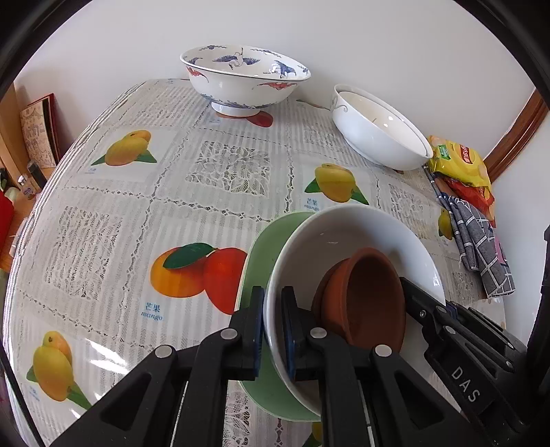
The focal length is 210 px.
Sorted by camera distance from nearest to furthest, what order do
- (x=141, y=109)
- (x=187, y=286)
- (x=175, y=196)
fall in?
(x=187, y=286) → (x=175, y=196) → (x=141, y=109)

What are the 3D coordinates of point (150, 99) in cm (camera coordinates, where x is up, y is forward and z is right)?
(22.2, 23.9, -19.2)

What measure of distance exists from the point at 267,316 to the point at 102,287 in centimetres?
13.5

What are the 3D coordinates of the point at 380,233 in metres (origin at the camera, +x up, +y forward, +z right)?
(0.004, 0.125, 0.071)

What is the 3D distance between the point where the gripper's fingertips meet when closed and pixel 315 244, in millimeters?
43

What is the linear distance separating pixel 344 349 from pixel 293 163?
205 mm

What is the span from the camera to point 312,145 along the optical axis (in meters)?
0.261

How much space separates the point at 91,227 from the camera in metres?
0.138

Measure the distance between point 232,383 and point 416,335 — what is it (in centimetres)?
13.2

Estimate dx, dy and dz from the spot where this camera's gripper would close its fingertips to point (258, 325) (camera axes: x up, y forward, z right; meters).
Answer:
(0.000, -0.049, -0.005)

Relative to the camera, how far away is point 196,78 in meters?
0.185

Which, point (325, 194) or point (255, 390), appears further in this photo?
point (325, 194)

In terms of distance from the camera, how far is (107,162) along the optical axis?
17.0cm

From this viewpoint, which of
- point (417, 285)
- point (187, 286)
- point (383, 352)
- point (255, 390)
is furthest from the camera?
point (187, 286)

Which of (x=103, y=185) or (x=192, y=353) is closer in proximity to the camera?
(x=192, y=353)

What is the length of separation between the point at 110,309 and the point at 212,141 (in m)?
0.199

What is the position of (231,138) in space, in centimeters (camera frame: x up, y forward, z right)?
(12.0, 22.8, -4.7)

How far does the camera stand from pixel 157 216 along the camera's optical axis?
161 mm

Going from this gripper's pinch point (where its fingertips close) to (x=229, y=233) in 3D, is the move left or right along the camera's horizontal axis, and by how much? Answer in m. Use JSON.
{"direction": "left", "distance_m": 0.034}

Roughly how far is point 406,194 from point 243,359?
0.308m

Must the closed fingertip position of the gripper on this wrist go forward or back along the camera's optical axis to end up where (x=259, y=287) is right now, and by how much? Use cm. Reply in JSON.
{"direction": "back", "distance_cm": 2.6}

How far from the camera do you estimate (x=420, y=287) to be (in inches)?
4.59

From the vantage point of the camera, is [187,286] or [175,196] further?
[175,196]

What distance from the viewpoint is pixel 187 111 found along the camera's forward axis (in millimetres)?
239

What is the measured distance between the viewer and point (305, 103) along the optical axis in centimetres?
33.2

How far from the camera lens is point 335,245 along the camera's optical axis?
0.125 meters

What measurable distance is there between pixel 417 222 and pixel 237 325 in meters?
0.292
